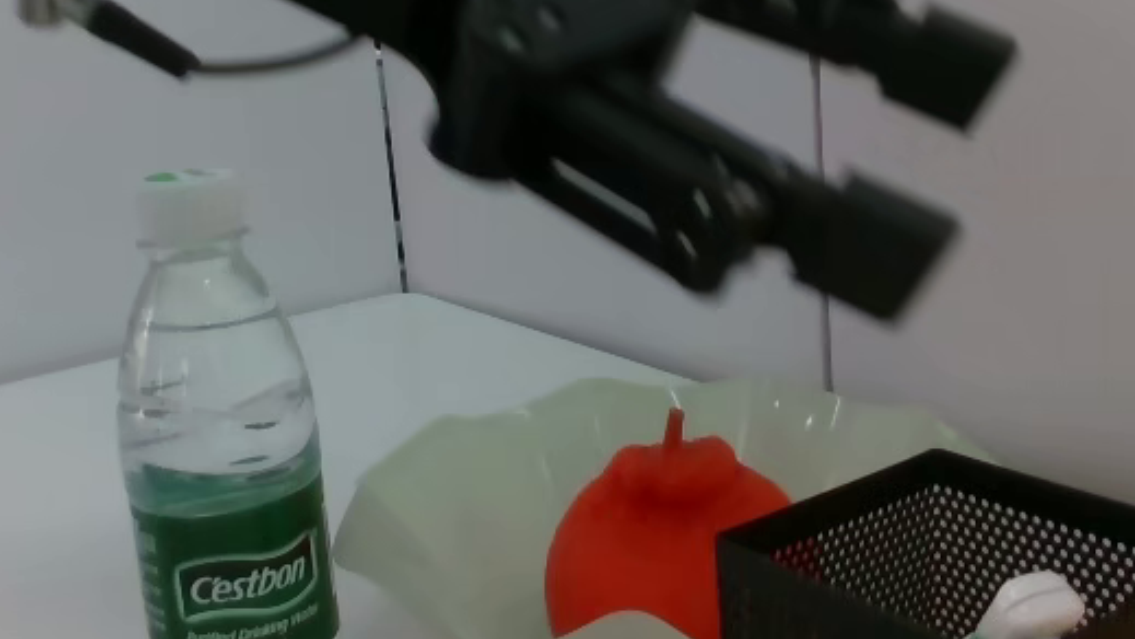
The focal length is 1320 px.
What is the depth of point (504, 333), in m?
0.855
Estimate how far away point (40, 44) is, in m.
0.842
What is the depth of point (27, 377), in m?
0.865
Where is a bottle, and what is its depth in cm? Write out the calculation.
Location: (215, 414)
Opposite edges: (126, 478), (319, 451)
Span in pixels = √((319 - 126)² + (478 - 451)²) = 195 px
Physical span ≈ 5.8 cm
Depth = focal length × physical span / span in pixels = 1320 × 5.8 / 195 = 39.3 cm
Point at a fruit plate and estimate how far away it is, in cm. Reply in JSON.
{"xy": [449, 524], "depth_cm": 48.8}
